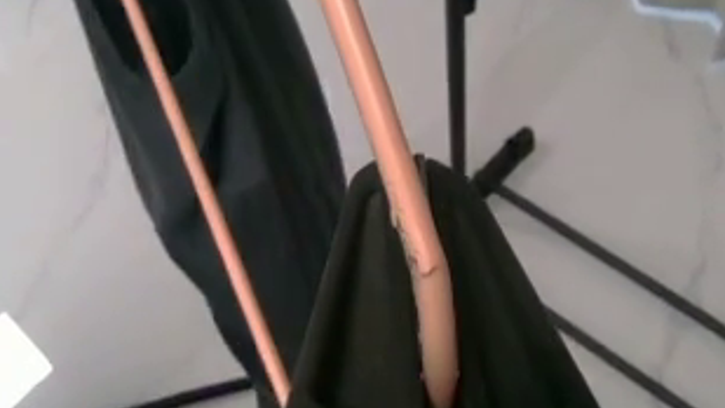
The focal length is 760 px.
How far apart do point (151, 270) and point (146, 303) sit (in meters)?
0.06

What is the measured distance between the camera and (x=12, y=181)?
1.42 meters

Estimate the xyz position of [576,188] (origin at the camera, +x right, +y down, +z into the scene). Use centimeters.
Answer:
(37.0, -2.7, 131.3)

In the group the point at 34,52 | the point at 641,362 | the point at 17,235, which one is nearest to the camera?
the point at 641,362

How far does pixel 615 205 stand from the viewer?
1287mm

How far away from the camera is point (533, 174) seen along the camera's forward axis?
133.7 centimetres

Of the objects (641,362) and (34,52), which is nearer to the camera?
(641,362)

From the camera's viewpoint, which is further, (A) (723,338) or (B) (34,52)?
(B) (34,52)

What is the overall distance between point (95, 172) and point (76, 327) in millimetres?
315

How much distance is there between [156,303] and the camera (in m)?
1.26

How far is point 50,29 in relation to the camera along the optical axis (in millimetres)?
1636

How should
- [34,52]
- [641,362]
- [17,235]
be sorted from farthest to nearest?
1. [34,52]
2. [17,235]
3. [641,362]

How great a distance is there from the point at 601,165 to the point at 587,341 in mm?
342

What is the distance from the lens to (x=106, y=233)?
4.389ft

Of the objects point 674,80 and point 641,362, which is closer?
point 641,362

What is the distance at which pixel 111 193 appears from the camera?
1.38 m

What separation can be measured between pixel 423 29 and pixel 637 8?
0.43m

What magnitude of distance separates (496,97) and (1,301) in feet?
3.17

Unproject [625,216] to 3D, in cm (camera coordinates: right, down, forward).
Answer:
(44.1, 2.2, 127.5)

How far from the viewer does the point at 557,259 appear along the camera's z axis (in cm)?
124.2

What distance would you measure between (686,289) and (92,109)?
1143 mm

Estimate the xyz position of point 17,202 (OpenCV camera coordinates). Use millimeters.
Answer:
(-646, -2, 1392)

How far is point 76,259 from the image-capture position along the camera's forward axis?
51.73 inches
